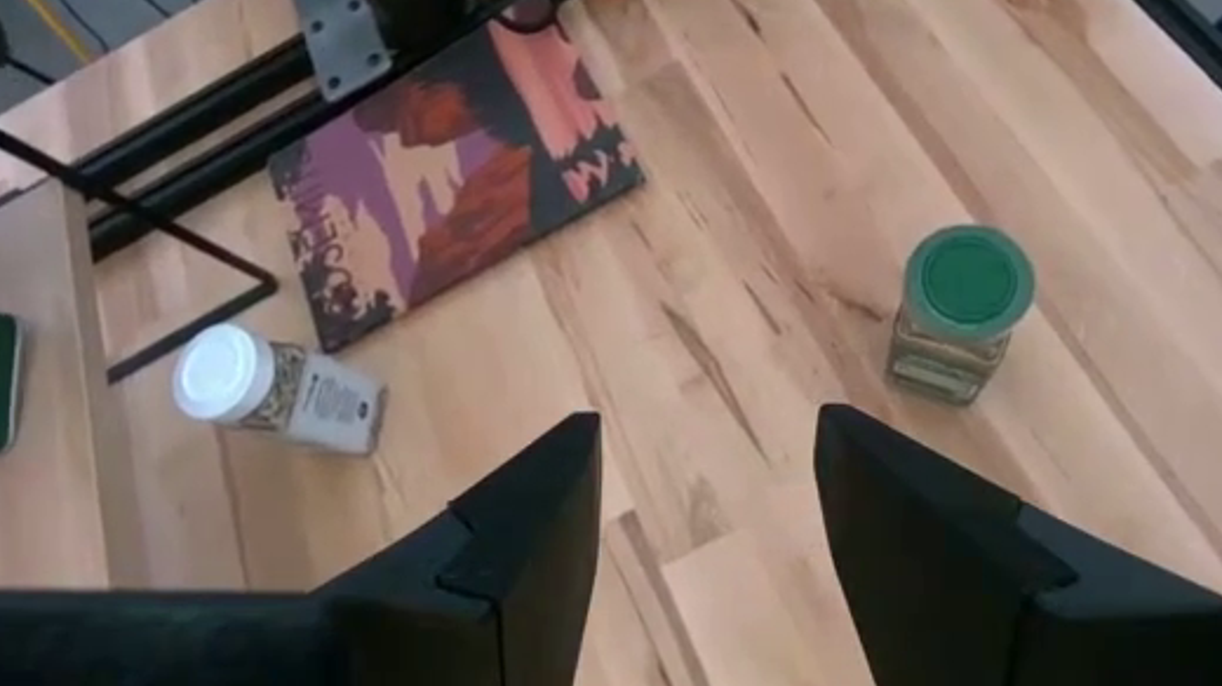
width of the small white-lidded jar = 4.2 centimetres
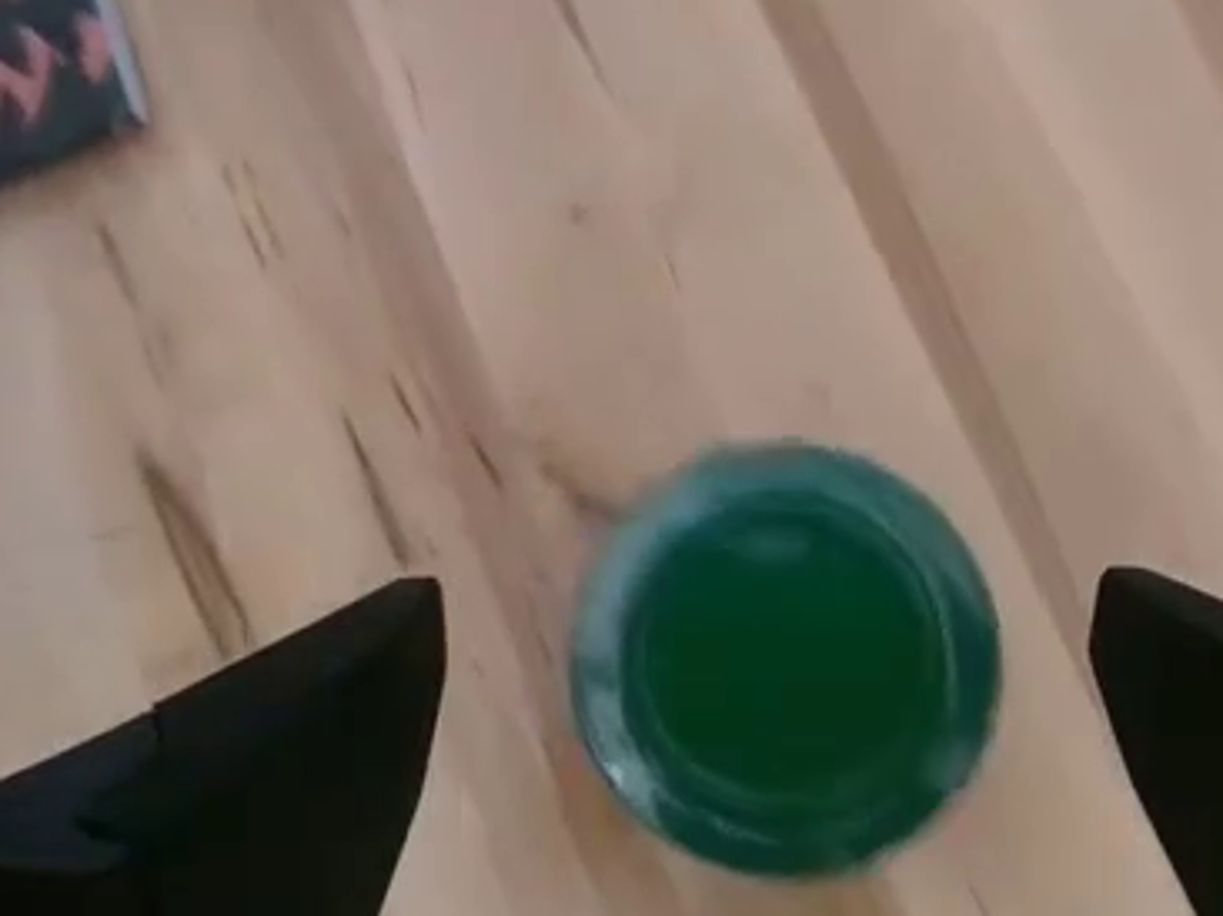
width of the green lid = 4.3 centimetres
